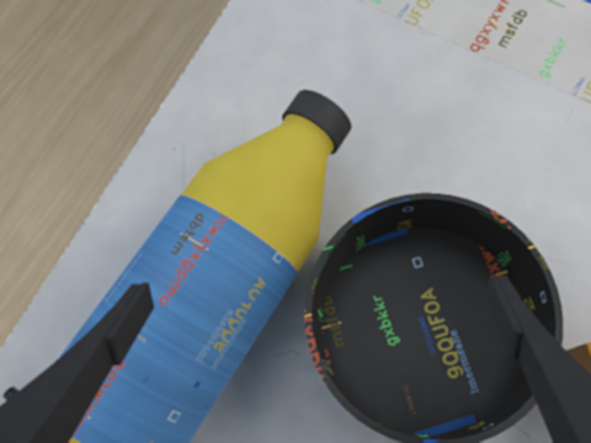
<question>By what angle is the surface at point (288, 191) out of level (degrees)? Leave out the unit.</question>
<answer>43</answer>
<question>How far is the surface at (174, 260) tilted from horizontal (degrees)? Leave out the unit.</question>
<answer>6</answer>
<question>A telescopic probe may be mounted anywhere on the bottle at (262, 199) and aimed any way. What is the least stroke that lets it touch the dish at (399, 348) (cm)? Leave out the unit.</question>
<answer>0.7</answer>
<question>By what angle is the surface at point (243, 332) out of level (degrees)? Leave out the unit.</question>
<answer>72</answer>
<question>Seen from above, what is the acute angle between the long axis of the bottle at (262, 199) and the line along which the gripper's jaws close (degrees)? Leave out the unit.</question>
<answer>58</answer>
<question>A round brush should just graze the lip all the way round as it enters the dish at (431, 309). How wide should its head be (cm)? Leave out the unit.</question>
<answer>9.2</answer>
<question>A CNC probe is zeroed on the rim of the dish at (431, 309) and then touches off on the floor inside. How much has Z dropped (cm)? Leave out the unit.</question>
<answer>3.5</answer>
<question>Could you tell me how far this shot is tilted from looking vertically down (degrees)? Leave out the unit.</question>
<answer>22</answer>
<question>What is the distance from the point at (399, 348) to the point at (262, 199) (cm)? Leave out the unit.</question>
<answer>9.0</answer>
